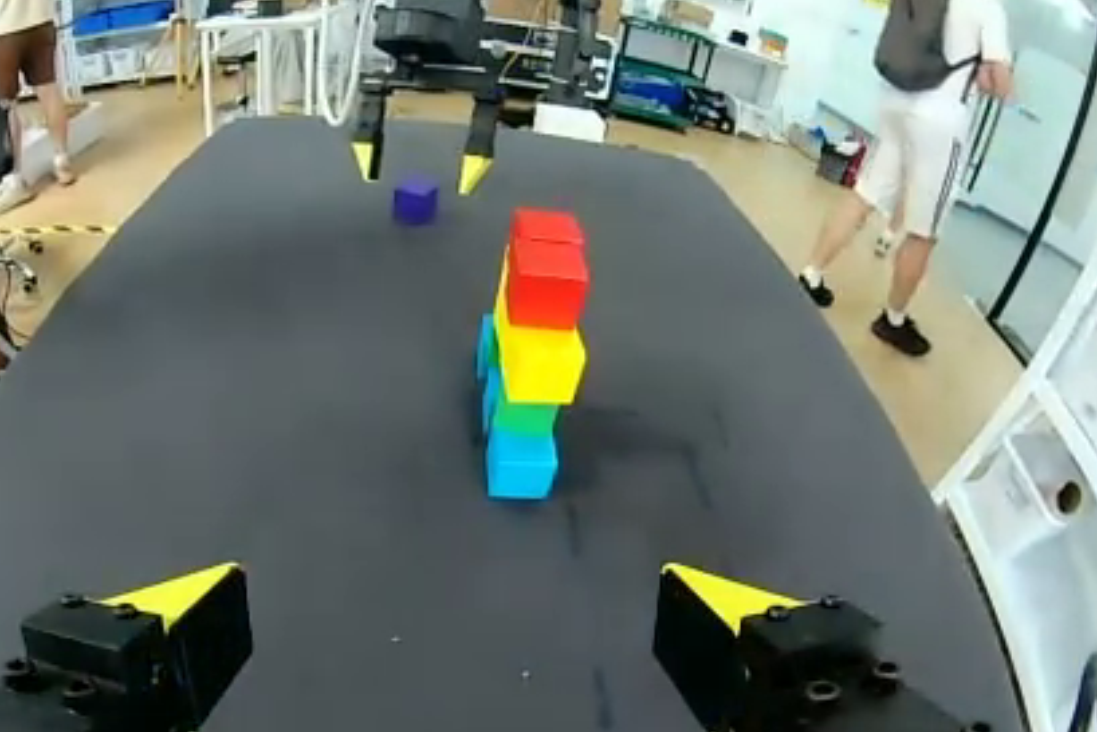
In pixel coordinates with the origin at the top-left and y increasing downward, which has the larger y value: the yellow cube at column 543, row 360 or the purple cube at column 417, row 194?
the yellow cube
A laser rangefinder at the camera fires one pulse that strikes both the red cube at column 548, row 272 and the purple cube at column 417, row 194. Does the reflection off the red cube at column 548, row 272 come back later?
no
